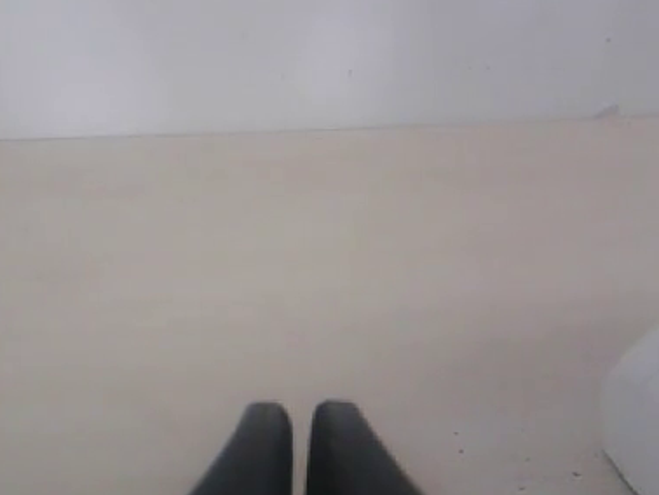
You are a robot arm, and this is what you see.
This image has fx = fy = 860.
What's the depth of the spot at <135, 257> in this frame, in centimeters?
44.8 centimeters
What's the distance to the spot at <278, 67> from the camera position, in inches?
24.0 inches
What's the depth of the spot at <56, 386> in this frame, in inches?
13.7 inches
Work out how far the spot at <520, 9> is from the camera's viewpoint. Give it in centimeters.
61.4 centimeters
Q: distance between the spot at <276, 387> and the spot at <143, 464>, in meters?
0.065 meters
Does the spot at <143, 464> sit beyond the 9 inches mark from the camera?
yes
